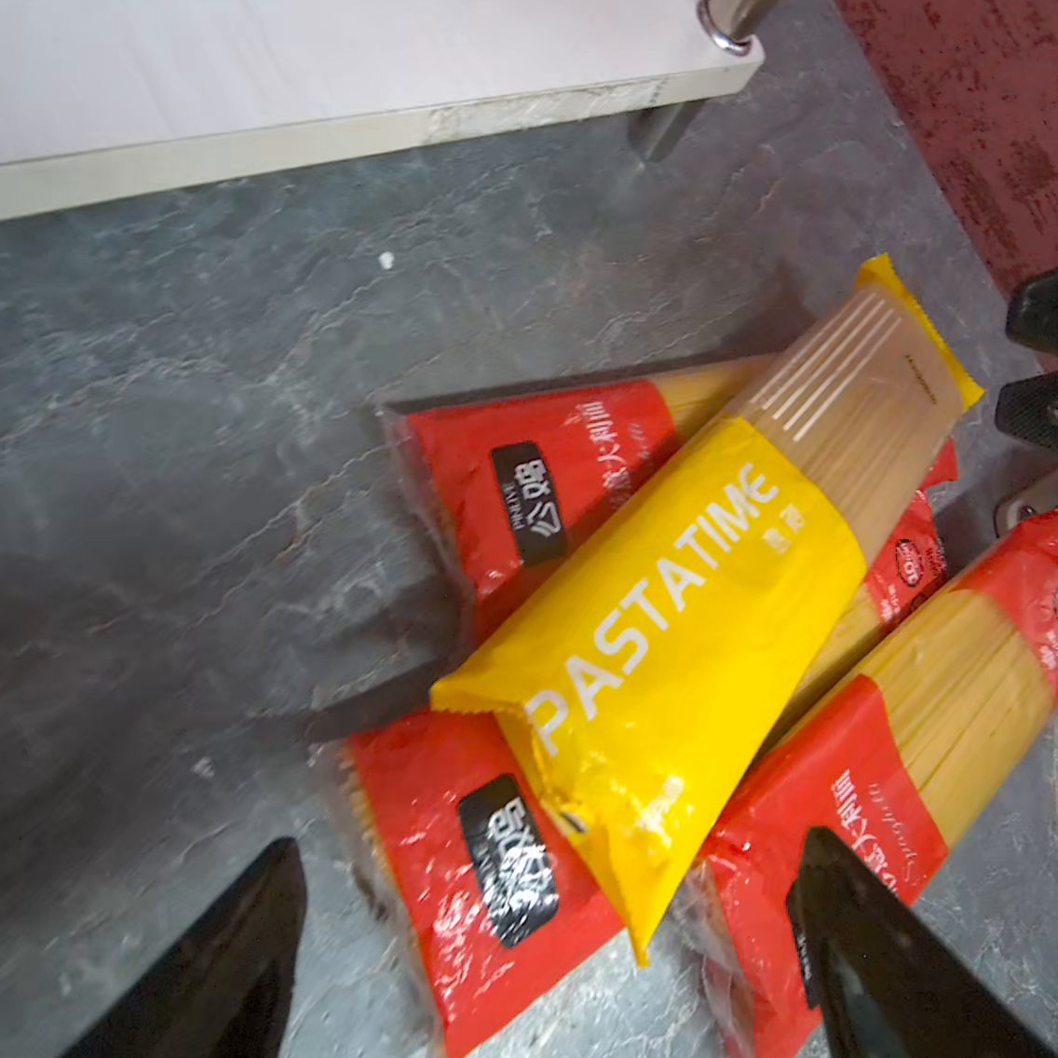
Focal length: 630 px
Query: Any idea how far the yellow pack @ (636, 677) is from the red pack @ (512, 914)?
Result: approx. 71 millimeters
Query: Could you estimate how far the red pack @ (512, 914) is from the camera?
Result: approx. 178 millimeters
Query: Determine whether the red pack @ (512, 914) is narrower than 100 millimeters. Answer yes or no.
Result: yes
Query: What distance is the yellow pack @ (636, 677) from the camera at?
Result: approx. 186 millimeters
